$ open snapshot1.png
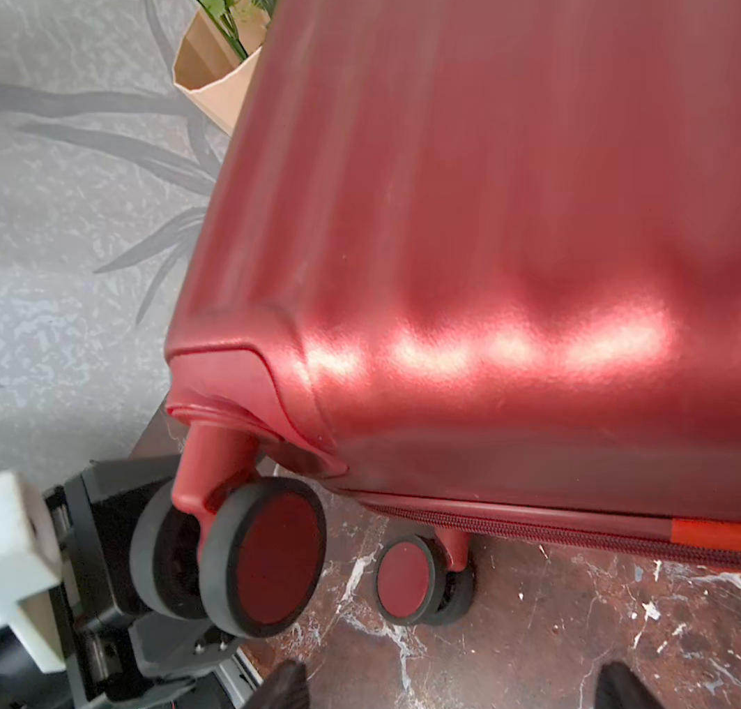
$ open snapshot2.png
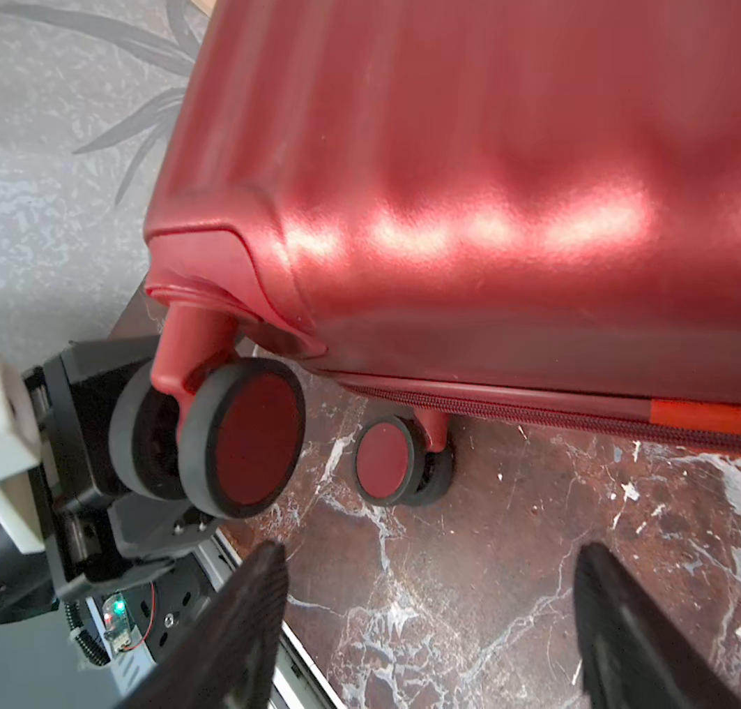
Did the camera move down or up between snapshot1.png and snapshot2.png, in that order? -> down
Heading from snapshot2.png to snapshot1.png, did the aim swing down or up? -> up
